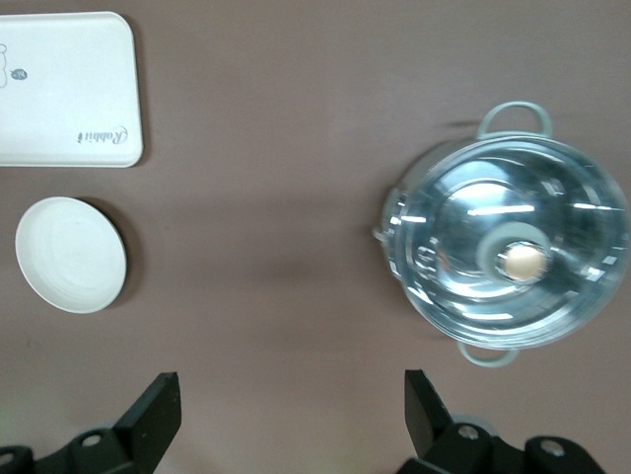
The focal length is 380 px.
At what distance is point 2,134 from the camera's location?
62.0 cm

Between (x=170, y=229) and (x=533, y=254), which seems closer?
(x=533, y=254)

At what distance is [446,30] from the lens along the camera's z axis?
499mm

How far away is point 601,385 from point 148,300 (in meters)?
0.74

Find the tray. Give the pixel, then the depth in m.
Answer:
(65,89), 0.588 m

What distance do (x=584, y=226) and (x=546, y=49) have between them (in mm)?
236

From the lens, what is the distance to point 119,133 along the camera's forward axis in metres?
0.59

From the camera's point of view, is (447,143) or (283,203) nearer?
(447,143)

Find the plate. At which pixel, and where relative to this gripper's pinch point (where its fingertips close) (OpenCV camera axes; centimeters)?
[71, 253], offset (-41.5, -3.4, 48.9)

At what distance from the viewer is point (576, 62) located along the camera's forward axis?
1.593 ft

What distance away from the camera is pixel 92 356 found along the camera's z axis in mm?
700

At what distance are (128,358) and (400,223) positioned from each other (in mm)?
554

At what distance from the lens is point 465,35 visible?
49.6 centimetres

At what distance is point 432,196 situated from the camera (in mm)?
469

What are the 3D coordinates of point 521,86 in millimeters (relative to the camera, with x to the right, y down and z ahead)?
(269, -201, 501)

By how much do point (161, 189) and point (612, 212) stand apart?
603 mm

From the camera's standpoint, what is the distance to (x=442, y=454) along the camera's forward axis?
0.307ft

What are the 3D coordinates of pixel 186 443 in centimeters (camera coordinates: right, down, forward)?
(-24.7, 38.6, 71.3)

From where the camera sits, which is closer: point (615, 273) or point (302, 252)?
point (615, 273)
